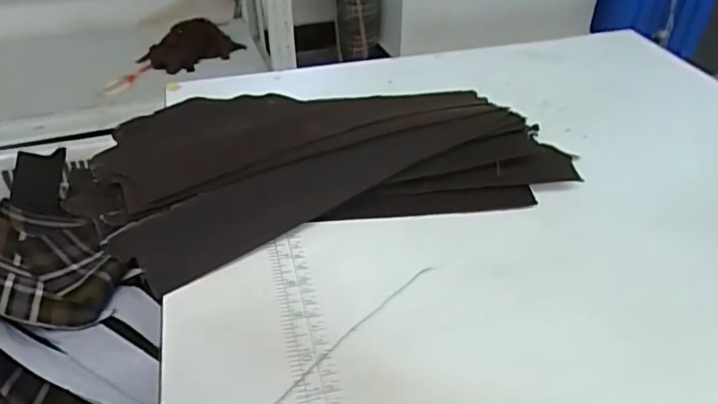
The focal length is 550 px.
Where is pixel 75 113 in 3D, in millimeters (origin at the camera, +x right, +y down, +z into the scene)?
(-846, -264, 1652)

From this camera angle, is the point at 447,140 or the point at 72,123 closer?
the point at 447,140

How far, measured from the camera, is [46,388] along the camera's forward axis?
0.464 metres

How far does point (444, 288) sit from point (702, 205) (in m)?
0.212

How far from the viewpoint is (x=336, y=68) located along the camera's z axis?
58.6 cm

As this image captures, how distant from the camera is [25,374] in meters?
0.480

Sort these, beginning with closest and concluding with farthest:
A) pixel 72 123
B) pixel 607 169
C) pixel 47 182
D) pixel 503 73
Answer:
pixel 607 169 < pixel 503 73 < pixel 47 182 < pixel 72 123

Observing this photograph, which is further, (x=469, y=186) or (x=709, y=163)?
(x=709, y=163)

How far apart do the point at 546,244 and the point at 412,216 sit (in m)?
0.091

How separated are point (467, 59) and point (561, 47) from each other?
0.099 metres

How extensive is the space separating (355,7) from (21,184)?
1894 mm

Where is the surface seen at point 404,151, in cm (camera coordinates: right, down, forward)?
(3.2, -3.6, 39.5)

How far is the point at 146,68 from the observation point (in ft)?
6.032

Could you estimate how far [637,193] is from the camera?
404mm

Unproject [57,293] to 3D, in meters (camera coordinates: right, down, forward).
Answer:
(-0.293, 0.089, 0.538)

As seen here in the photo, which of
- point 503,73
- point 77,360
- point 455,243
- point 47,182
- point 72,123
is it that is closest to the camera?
point 455,243

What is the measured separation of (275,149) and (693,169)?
32.3 cm

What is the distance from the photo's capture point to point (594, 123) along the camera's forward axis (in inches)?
19.28

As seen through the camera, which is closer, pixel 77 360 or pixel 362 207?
pixel 362 207

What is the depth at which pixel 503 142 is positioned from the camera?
40.9 centimetres

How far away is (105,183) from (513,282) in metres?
0.277

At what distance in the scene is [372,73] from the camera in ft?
1.945

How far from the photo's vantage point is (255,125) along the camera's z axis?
1.363ft
